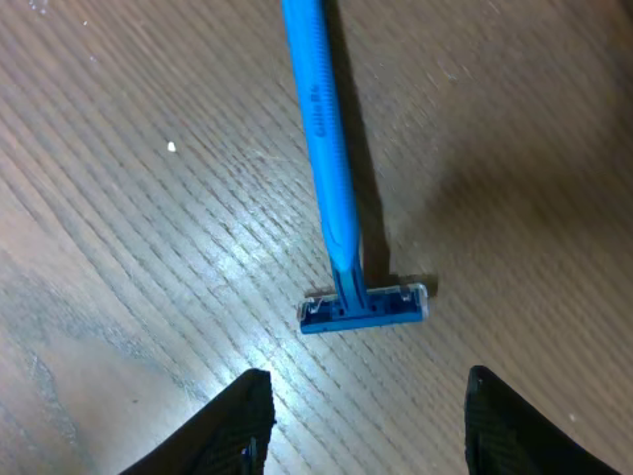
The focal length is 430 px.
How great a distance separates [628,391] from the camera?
13.2 cm

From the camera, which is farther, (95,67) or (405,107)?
(95,67)

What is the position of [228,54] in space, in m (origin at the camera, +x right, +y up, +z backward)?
(-0.028, 0.059, -0.140)

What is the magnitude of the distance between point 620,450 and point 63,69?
0.232 metres

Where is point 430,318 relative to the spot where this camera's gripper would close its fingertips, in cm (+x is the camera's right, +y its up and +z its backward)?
(3.1, 0.6, -4.8)

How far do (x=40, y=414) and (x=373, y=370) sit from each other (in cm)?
14.4

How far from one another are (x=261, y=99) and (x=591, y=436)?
6.28 inches

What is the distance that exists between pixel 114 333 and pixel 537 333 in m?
0.155

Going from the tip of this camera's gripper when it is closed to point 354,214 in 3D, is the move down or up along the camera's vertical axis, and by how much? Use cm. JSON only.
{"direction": "up", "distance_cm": 4.1}

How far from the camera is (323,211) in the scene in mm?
127

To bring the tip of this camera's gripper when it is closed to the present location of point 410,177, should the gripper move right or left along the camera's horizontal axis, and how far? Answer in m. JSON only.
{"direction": "right", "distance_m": 0.022}

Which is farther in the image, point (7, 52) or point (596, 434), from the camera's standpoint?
point (7, 52)

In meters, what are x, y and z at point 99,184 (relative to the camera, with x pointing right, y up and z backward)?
(-0.077, 0.019, -0.160)

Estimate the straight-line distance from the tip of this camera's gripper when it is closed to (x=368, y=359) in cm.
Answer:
5.7

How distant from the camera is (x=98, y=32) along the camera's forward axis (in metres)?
0.149

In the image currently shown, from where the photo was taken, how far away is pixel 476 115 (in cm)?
12.6

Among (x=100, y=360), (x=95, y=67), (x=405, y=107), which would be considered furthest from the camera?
(x=100, y=360)

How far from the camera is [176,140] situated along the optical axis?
150 mm

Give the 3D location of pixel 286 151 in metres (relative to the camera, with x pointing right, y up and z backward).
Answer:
(-0.009, 0.028, -0.142)

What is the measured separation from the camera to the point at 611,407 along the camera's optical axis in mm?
135

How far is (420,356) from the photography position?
14.6 centimetres

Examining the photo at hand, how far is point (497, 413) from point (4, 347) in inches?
7.67

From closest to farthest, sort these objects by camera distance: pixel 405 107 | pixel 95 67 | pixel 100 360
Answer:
pixel 405 107 → pixel 95 67 → pixel 100 360

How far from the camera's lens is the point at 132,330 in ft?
0.558

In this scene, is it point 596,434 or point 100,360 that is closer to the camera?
point 596,434

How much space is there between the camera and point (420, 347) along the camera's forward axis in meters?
0.146

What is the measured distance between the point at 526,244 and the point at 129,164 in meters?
0.137
